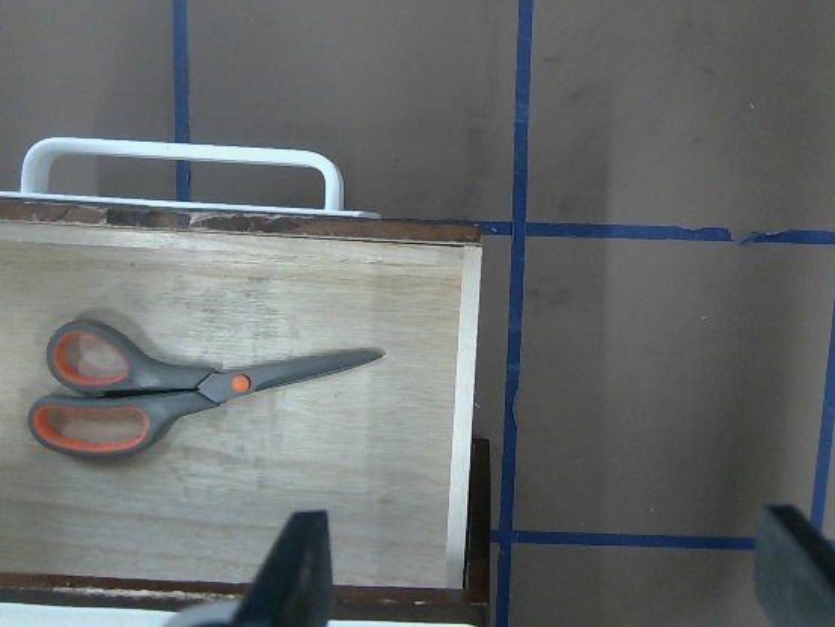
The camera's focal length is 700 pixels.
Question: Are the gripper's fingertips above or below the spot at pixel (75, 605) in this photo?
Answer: above

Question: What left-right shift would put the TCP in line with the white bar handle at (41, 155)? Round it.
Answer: 25 centimetres to the left

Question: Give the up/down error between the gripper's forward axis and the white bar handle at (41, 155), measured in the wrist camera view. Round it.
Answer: 10 centimetres up

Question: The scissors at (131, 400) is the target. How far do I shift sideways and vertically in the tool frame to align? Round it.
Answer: 21 centimetres to the left / 4 centimetres down

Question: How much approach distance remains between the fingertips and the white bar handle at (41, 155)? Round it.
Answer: 22 centimetres

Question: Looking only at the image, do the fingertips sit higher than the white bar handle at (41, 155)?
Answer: no

